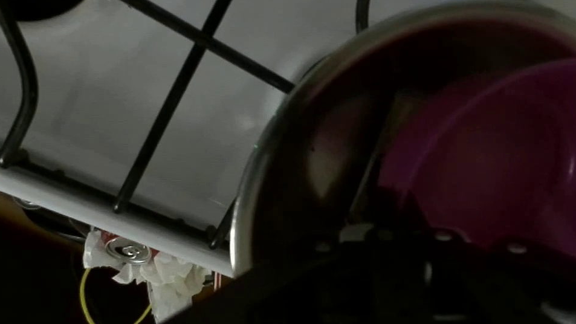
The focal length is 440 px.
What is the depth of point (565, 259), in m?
0.116
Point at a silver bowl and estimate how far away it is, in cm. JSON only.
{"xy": [464, 38], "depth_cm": 15.6}
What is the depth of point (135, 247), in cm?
52.7
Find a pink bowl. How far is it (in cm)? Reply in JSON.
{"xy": [534, 156], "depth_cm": 19.5}
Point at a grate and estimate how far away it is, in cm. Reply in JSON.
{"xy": [10, 156], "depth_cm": 22.4}
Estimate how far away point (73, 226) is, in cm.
60.3
